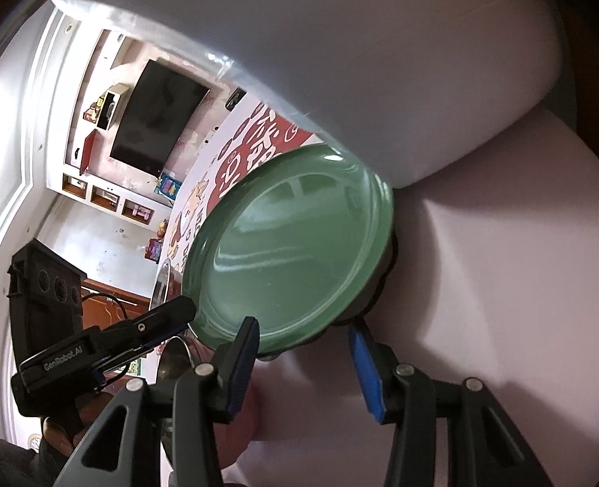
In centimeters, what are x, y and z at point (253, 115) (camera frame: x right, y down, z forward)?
(-10.2, -28.3, 48.0)

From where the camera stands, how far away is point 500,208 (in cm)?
9.1

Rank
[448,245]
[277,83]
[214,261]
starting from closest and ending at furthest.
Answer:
1. [277,83]
2. [448,245]
3. [214,261]

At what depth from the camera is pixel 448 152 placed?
99 mm

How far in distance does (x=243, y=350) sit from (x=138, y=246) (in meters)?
4.203

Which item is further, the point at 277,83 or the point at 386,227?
the point at 386,227

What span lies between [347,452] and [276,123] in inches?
15.82

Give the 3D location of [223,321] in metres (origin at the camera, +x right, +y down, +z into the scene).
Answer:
(-0.053, 0.053, 0.157)

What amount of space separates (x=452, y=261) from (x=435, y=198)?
0.039 meters

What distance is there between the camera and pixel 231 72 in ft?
0.223

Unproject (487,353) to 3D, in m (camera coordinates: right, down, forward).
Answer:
(0.082, 0.047, 0.075)

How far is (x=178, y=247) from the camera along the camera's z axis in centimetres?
55.7

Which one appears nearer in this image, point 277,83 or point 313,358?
point 277,83

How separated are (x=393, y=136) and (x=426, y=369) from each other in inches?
4.20

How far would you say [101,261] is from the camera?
2806mm

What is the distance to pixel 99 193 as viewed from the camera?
2.124m

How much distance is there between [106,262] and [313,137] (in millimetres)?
3974

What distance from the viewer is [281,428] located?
0.141 m

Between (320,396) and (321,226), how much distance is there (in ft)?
0.352

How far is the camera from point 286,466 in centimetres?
12.2

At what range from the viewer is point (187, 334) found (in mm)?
167

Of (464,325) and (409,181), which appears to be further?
(409,181)

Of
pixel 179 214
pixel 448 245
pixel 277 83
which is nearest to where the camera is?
pixel 277 83
